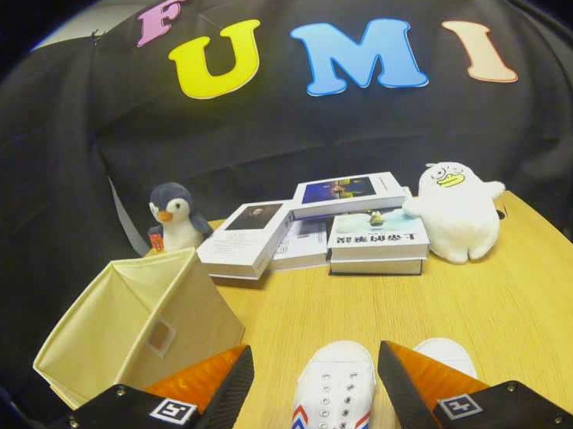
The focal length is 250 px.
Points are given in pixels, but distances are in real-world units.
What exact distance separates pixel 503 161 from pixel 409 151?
1.095 ft

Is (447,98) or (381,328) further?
(447,98)

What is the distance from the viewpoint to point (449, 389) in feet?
0.207

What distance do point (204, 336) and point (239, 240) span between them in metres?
0.263

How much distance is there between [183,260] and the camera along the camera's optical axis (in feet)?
0.961

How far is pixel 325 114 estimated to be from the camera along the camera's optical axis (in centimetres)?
70.0

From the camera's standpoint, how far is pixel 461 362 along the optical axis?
16.8cm

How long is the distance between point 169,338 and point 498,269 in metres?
0.502

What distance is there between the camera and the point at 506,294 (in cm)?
26.5

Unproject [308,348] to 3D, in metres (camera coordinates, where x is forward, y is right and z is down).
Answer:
(0.301, 0.026, 0.208)

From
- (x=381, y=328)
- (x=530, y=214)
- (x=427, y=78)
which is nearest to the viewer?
(x=381, y=328)

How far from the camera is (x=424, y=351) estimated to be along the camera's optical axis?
0.680 ft

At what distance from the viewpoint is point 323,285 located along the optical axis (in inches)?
16.34

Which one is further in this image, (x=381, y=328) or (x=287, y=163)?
(x=287, y=163)

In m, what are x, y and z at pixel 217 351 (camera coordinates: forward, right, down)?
(0.280, -0.097, 0.202)

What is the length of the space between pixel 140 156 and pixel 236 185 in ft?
1.415

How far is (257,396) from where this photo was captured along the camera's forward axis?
0.794 feet

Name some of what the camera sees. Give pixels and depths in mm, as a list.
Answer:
- table (509,309): 240 mm
